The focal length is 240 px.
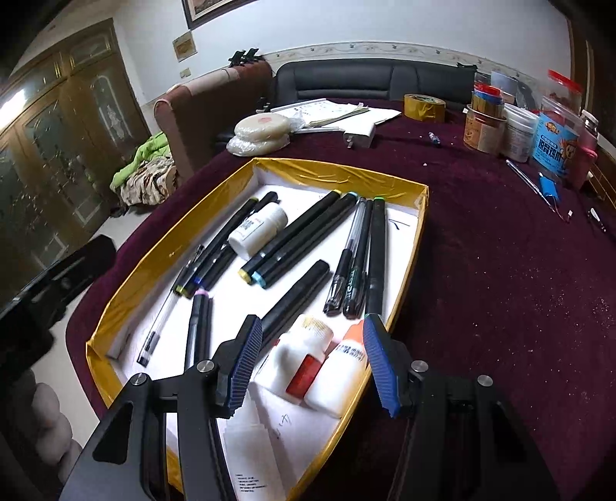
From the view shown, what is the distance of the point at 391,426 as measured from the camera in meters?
0.12

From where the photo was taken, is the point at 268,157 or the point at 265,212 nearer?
the point at 265,212

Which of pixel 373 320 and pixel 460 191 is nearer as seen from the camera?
pixel 373 320

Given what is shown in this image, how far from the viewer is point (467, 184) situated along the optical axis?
26.4 centimetres

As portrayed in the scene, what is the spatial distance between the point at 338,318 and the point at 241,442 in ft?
0.39

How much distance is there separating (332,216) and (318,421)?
184mm

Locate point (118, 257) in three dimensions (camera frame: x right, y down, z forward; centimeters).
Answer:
(-28.6, -0.5, 26.9)

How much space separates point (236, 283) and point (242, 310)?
0.098 ft

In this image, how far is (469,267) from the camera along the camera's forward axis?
7.27 inches

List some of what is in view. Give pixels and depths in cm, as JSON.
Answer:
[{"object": "black marker", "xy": [297, 293], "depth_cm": 18.1}, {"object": "tray wall", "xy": [393, 311], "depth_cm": 13.8}]

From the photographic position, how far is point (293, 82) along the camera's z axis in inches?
48.70

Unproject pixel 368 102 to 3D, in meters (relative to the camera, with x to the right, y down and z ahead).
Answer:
(0.166, -0.443, 0.540)

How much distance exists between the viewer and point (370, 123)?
1.184 feet

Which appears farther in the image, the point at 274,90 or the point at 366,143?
the point at 274,90

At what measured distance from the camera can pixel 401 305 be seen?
16.1 centimetres

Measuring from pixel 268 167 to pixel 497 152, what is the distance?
0.41 metres

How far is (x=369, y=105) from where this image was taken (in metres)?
0.52

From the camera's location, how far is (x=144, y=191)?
1457mm
